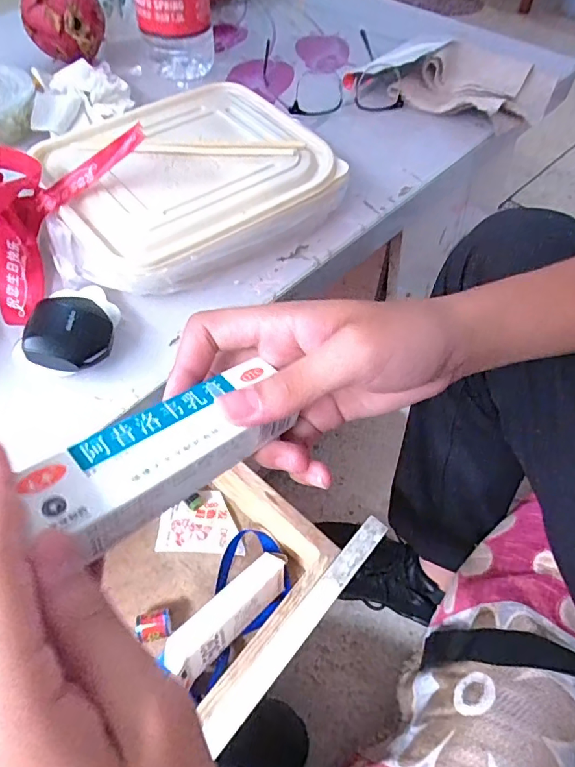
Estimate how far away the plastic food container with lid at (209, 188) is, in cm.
41.6
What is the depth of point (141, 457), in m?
0.193
